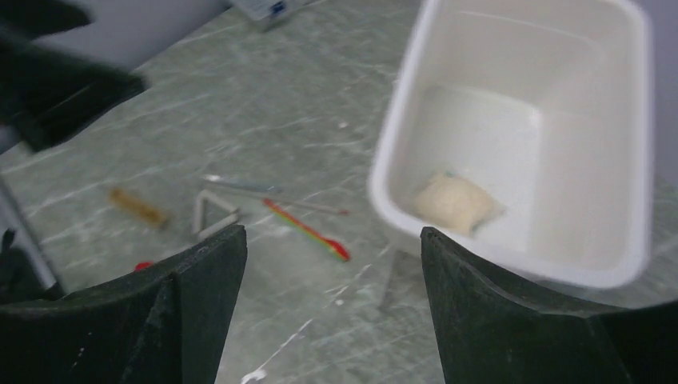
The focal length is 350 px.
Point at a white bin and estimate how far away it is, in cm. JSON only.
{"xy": [384, 172], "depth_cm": 30.8}
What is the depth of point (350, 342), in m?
0.42
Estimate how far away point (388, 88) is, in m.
0.56
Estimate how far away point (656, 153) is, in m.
0.47
